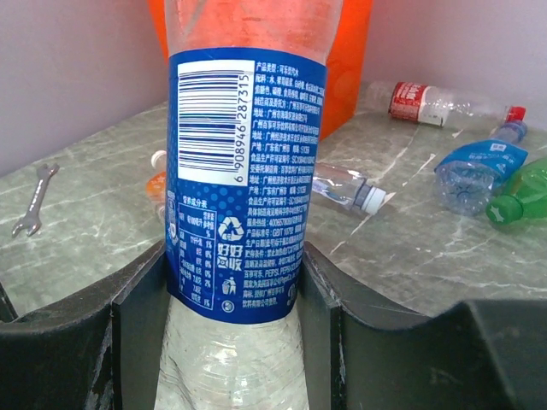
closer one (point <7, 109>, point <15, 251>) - point <15, 251>
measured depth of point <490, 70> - 601 millimetres
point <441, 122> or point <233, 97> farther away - point <441, 122>
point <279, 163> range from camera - 106 millimetres
